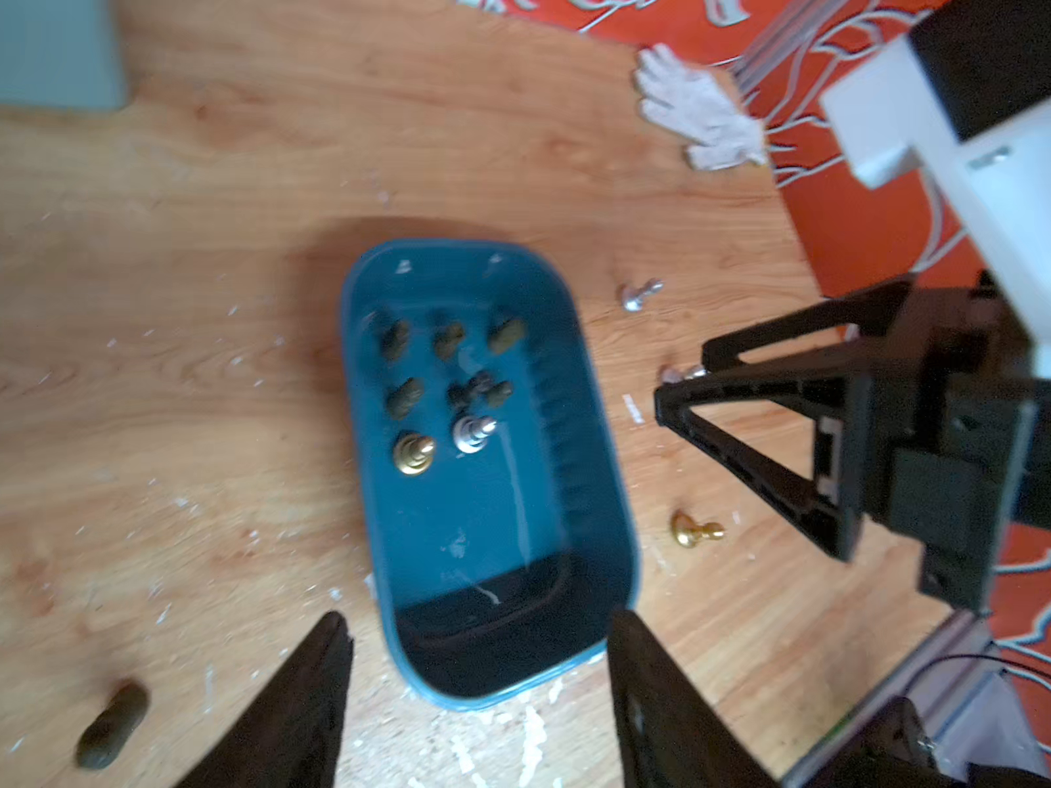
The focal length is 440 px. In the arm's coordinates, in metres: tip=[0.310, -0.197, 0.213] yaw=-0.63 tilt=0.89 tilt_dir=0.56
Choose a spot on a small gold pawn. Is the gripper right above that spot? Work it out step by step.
Small gold pawn: at (687, 532)
Where the gripper would land: (338, 579)
Error right in the picture ≈ 0.278 m
Error up in the picture ≈ 0.027 m
Picture right, in the arm's axes = (cos(yaw), sin(yaw)) = (cos(-0.63), sin(-0.63)) = (0.808, -0.589)
Picture up, in the arm's axes = (-sin(yaw), cos(yaw)) = (0.589, 0.808)
Move = error right × picture right + error up × picture up = 0.278 × (0.808, -0.589) + 0.027 × (0.589, 0.808) = (0.241, -0.142) m
New position = tip + move = (0.310, -0.197) + (0.241, -0.142) = (0.551, -0.339) m
Distance to move = √(0.241² + (-0.142)²) = 0.280 m
Lined up (within 0.02 m)? 0.280 ≥ 0.02, so no
